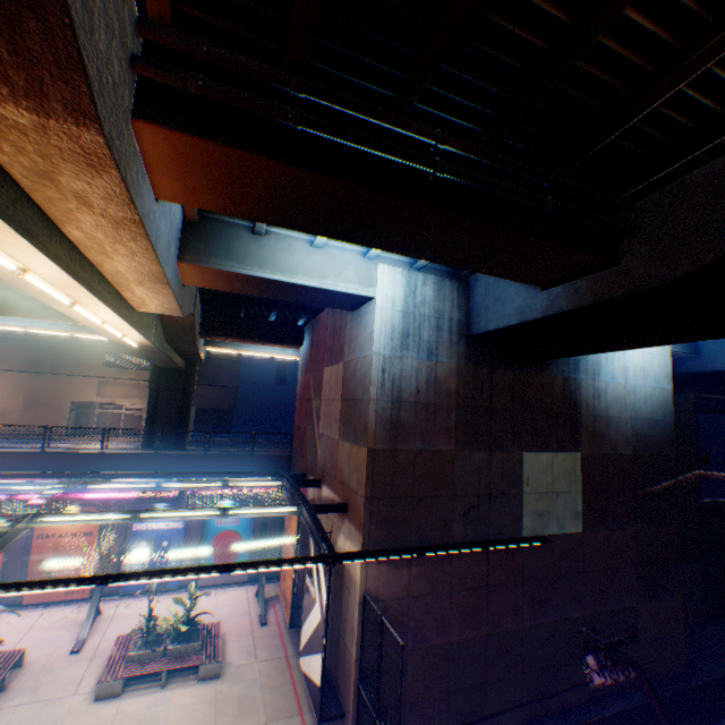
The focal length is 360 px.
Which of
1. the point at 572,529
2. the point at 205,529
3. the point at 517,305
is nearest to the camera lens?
the point at 517,305

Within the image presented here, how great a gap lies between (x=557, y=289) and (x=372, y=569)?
9646 millimetres

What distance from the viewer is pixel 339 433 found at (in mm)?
14031

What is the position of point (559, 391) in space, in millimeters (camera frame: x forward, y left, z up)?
(14422, -7819, -1149)

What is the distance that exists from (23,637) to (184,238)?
712 inches

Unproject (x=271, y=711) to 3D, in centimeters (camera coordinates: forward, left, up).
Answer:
(1212, 305, -1168)

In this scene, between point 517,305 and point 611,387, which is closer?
point 517,305

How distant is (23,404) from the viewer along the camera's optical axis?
111 ft

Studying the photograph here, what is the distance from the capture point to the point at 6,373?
33688 mm

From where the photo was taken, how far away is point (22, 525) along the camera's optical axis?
893 cm

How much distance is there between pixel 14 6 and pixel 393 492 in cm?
1166

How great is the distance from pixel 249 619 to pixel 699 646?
70.3ft

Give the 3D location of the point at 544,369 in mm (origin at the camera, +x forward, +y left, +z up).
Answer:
(14250, -7147, -289)

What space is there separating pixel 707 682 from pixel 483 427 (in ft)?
48.3

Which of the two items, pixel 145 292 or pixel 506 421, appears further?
pixel 506 421

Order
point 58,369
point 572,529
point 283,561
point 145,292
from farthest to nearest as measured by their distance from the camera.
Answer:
1. point 58,369
2. point 572,529
3. point 145,292
4. point 283,561

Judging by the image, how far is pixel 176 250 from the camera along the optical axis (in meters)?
9.45

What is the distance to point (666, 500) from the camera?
52.9 ft

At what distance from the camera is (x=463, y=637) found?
11.9 meters

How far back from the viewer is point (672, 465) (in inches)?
650

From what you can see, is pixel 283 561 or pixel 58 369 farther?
pixel 58 369

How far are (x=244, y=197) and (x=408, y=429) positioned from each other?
827 centimetres

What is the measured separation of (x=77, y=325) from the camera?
22.7 metres
